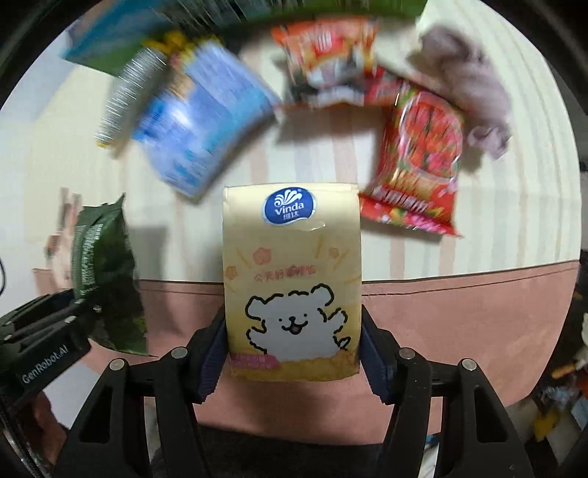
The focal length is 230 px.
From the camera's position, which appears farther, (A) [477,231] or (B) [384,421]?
(B) [384,421]

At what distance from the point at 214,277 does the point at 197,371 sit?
0.138m

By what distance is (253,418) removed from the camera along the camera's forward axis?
0.710ft

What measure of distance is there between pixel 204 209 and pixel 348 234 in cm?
14.2

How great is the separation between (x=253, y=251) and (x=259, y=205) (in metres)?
0.018

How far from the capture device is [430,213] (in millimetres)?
136

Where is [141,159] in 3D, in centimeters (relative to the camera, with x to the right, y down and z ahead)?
(-16.3, -9.4, 19.2)

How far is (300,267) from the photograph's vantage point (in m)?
0.087

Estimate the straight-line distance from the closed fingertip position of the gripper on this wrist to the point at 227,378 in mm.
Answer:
151

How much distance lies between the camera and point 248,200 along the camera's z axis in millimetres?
87

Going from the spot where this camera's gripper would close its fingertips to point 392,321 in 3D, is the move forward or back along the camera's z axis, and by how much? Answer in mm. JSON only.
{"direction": "forward", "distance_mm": 37}

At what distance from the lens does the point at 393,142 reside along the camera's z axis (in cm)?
12.9

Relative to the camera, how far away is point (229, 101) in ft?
0.407

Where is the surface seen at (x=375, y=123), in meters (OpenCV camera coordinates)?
(0.062, -0.092, 0.145)

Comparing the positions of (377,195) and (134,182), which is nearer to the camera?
(377,195)

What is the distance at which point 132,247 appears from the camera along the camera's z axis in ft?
0.691

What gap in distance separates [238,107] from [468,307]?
9.35 inches

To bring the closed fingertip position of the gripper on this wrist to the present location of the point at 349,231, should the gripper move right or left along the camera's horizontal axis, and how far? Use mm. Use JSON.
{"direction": "right", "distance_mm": 21}

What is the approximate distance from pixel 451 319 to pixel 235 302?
0.178m

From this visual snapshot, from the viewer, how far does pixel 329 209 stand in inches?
3.43

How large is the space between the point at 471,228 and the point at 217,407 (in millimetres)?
337

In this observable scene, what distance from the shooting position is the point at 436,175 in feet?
0.417

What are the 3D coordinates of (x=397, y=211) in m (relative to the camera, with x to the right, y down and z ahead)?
(0.072, -0.024, 0.143)

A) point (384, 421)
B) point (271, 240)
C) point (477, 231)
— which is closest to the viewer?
point (271, 240)

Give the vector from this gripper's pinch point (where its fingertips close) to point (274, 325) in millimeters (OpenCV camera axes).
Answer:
(-8, -5, -42)

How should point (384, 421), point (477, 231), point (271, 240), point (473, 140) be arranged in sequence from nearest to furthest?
point (271, 240) → point (473, 140) → point (477, 231) → point (384, 421)

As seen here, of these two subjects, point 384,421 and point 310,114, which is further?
point 384,421
